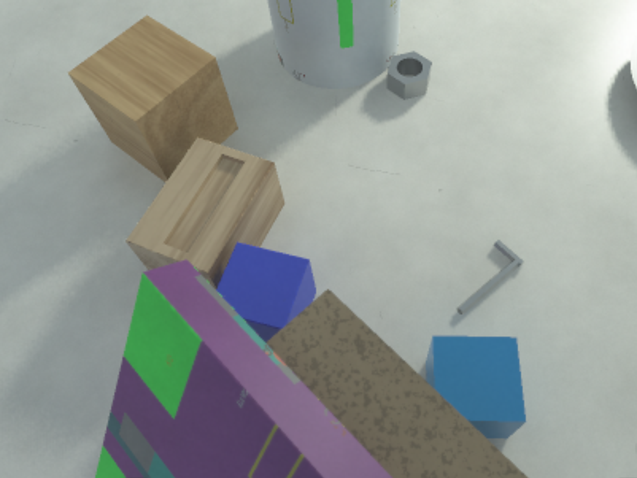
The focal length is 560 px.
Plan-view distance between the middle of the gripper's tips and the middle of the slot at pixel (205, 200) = 0.17 m
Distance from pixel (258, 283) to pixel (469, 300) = 0.11 m
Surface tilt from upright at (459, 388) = 90°
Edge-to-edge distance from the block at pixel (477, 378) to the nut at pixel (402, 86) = 0.17 m
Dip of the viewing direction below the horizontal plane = 59°
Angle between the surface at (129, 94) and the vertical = 90°
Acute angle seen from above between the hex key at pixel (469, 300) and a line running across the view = 39°
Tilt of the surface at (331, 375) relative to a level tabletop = 0°
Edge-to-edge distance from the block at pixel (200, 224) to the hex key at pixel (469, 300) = 0.11 m
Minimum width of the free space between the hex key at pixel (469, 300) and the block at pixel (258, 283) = 0.07 m
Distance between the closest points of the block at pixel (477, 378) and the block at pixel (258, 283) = 0.06 m
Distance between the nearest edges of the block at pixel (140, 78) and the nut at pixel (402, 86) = 0.10 m
